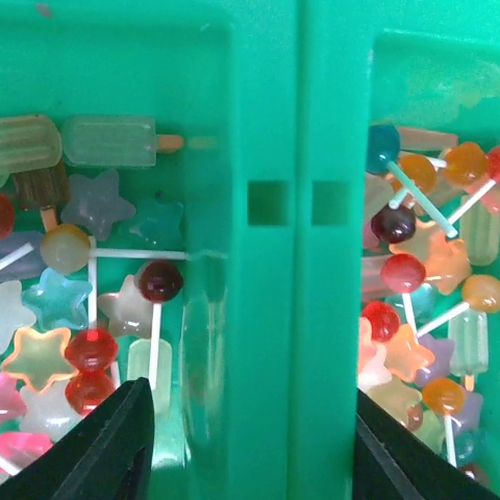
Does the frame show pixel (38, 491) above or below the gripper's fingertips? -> below
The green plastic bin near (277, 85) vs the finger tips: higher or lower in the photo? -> higher
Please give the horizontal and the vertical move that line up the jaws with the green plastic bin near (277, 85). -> 0.006 m right, 0.069 m up
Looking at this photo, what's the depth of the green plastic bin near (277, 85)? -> 0.060 m
